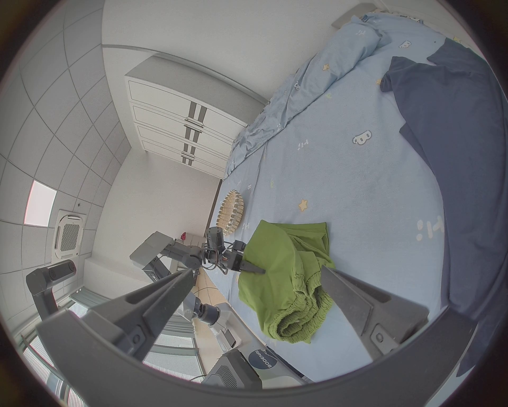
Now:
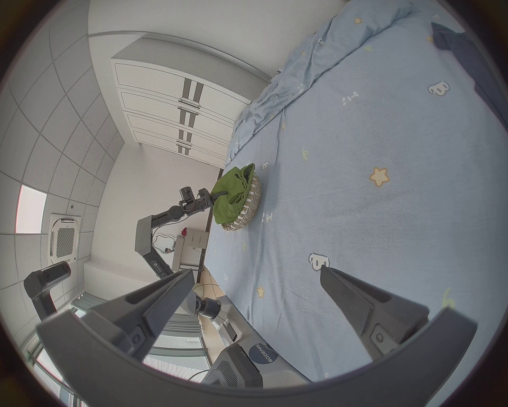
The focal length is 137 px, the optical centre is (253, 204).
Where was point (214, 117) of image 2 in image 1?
[215, 136]
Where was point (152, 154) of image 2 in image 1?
[157, 161]
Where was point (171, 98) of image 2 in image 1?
[178, 116]
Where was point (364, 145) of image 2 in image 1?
[300, 183]
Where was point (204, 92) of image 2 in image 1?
[207, 115]
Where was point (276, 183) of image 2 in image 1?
[254, 202]
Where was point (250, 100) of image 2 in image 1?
[247, 123]
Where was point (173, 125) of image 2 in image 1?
[179, 139]
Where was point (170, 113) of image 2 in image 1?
[177, 129]
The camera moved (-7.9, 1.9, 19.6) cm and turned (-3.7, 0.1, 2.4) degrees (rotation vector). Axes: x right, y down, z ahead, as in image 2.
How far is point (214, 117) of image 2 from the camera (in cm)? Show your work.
Match in image 1: (215, 136)
Lens distortion: too large to triangulate
Depth by eye ~ 134.3 cm
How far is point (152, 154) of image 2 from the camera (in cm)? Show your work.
Match in image 1: (157, 161)
Lens distortion: too large to triangulate
Depth by eye ~ 284.0 cm
